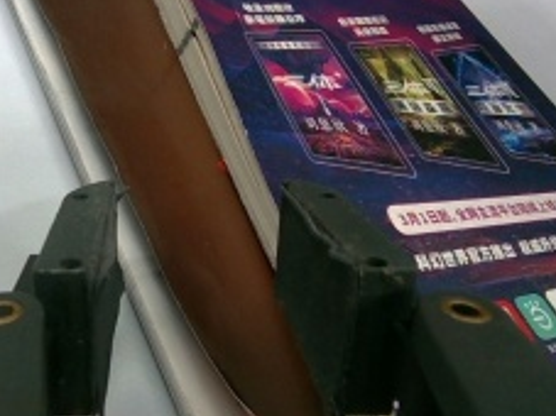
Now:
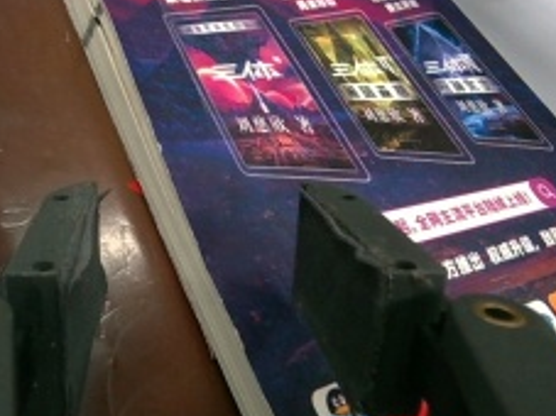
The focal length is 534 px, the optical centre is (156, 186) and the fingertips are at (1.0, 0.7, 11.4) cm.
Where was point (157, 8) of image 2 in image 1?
[239, 27]
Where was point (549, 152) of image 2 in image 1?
out of view
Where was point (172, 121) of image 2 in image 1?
[255, 114]
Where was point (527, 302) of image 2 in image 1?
[552, 288]
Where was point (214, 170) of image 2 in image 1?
[288, 155]
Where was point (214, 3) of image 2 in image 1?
[284, 26]
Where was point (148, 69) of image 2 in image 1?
[235, 73]
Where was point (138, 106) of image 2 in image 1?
[228, 100]
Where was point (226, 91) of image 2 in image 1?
[296, 96]
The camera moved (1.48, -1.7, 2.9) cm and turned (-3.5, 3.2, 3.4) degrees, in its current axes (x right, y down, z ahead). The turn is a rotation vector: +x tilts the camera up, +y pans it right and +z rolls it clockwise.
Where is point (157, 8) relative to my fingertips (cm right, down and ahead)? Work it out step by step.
Match in image 1: (239, 27)
Lens distortion: small
With the camera's turn undone = (239, 27) rotated by (3.5, -3.2, -3.4) degrees = (199, -12)
Disparity in x = 199 - 157 = 42 px
Pixels from centre = 199 - 156 = 43 px
Depth = (focal length * move right - pixels from centre * move ahead) / disparity = (534 * 1.48 - 43 * 2.9) / 42 = (790.32 - 124.7) / 42 = 665.62 / 42 = 15.8 cm
Right of the camera = (x - centre x) * depth / focal length = (157 - 156) * 15.8 / 534 = 0.0 cm
Down from the camera = (y - centre y) * depth / focal length = (8 - 186) * 15.8 / 534 = -5.3 cm
From the fingertips = (right, down, depth) - fingertips = (0.0, -5.3, 15.8) - (1.0, 0.7, 11.4) = (-1.0, -6.0, 4.4) cm
Would the fingertips close on that exact spot? no
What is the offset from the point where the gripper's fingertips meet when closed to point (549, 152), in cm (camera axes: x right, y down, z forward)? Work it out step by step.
Match in image 1: out of view, so can't triangulate
Estimated depth ~ 18.9 cm
Right of the camera ~ 14.1 cm
Down from the camera ~ -1.2 cm
From the fingertips = (right, down, depth) - fingertips = (14.1, -1.2, 18.9) - (1.0, 0.7, 11.4) = (13.1, -1.9, 7.5) cm
Would the fingertips close on that exact spot? no
